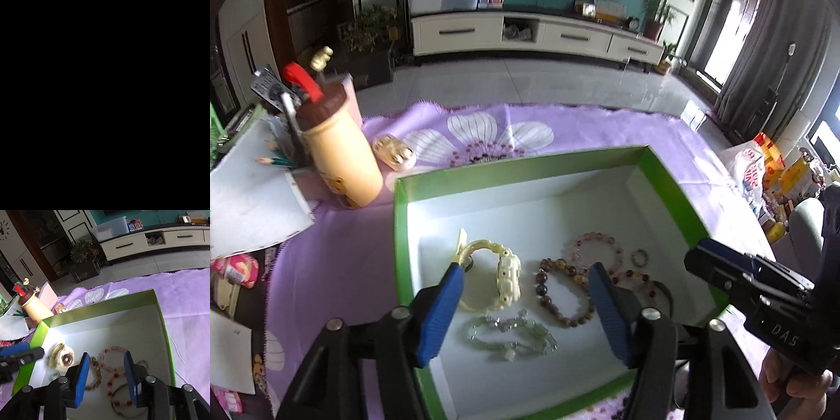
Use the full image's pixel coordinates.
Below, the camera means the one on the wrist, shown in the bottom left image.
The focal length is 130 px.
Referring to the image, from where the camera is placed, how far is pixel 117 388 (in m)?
0.176

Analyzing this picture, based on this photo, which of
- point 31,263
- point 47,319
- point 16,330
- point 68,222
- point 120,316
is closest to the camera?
point 120,316

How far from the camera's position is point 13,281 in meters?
2.961

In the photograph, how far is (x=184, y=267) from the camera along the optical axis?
109.6 centimetres

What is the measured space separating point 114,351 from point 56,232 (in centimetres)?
401.7

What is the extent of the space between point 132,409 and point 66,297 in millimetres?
432

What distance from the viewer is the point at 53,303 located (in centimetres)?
50.1

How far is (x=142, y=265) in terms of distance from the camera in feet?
4.647

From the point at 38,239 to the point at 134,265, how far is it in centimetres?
317.2

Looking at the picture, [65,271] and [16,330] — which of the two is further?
[65,271]

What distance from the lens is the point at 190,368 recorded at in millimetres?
152

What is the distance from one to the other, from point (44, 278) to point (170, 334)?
2799 millimetres

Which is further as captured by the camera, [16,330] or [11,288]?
[11,288]

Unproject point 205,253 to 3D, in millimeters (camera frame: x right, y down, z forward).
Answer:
(1314, -854, 1139)

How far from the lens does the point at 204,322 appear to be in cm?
19.2

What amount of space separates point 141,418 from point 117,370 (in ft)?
0.302

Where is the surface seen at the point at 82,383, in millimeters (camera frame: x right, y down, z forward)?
(-17, 49, 81)

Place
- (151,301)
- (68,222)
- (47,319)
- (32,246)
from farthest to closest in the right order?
(32,246)
(68,222)
(47,319)
(151,301)

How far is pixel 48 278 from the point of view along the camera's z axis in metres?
2.478

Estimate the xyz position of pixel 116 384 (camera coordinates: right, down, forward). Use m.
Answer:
(0.018, 0.112, 0.182)

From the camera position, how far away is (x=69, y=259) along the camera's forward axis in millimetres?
3188

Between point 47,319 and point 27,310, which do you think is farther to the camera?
point 27,310

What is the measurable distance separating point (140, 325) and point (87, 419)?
0.204 m
